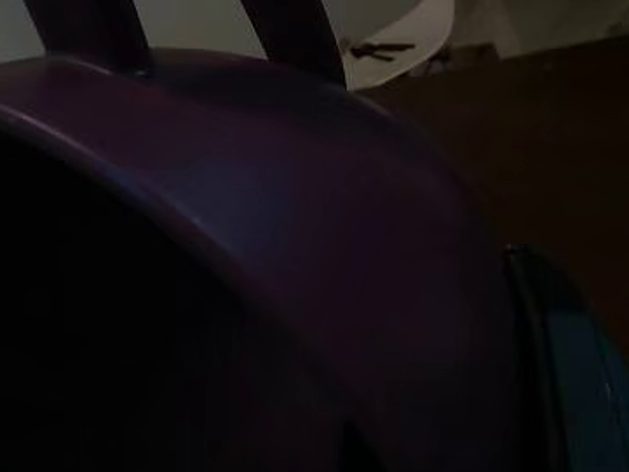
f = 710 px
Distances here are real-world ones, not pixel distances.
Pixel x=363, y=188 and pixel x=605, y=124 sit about 33 cm from each other.
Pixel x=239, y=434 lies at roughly 14 cm from the camera.
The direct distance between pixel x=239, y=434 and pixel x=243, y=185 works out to 8 cm.
